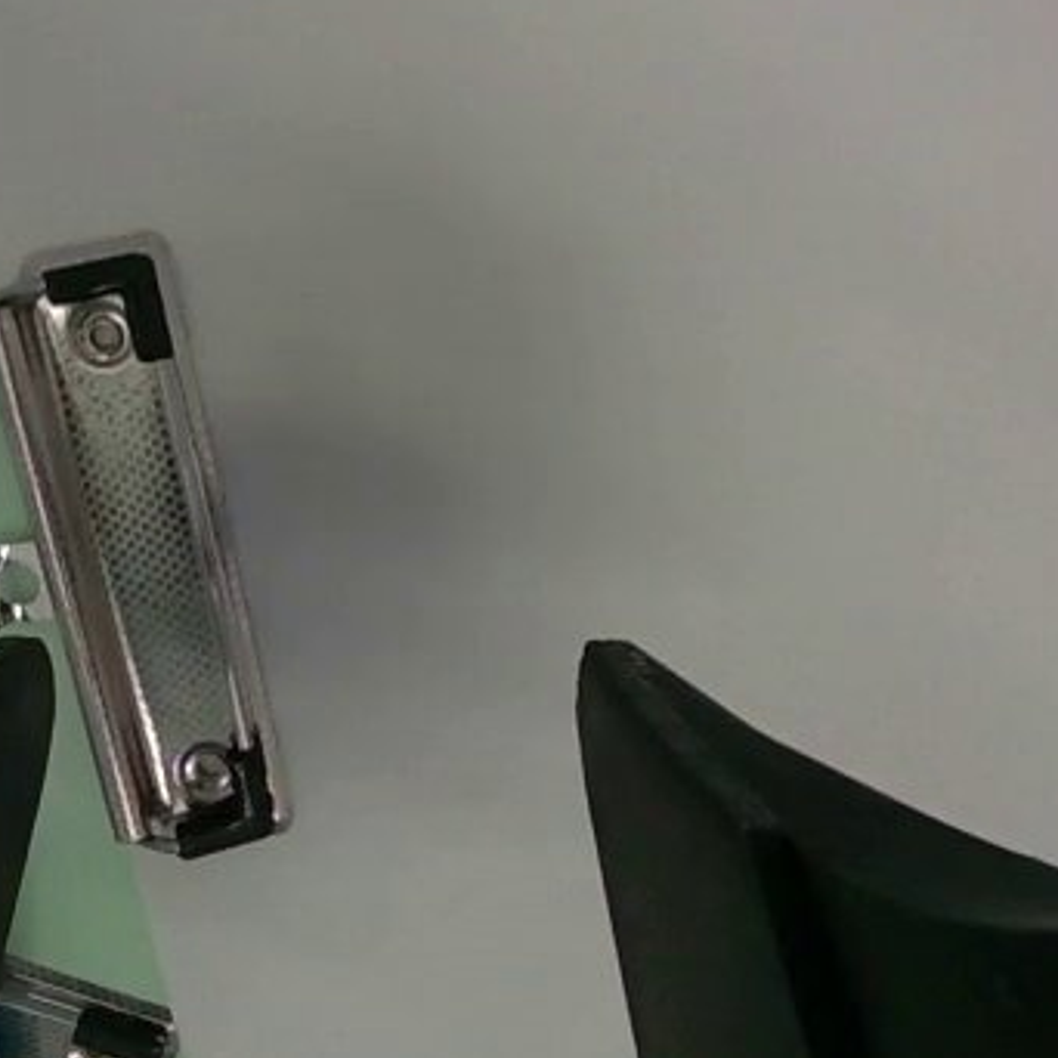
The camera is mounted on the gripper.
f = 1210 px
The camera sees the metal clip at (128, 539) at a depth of 19 cm.
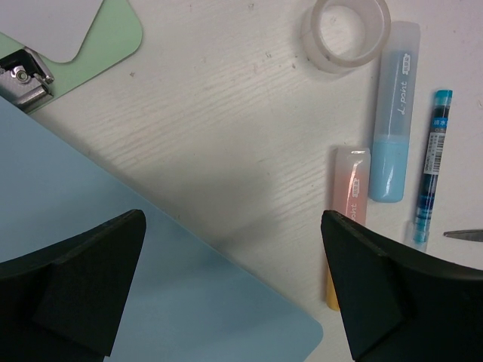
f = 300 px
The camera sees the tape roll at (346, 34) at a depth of 19 cm.
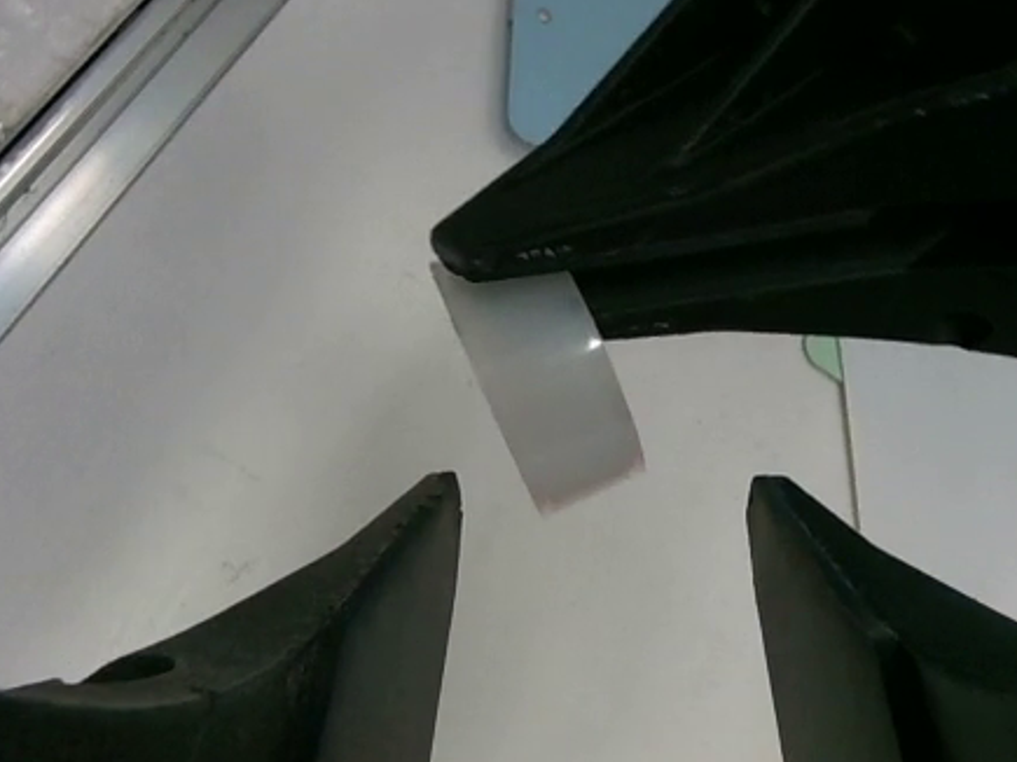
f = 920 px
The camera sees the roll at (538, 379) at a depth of 14 cm.
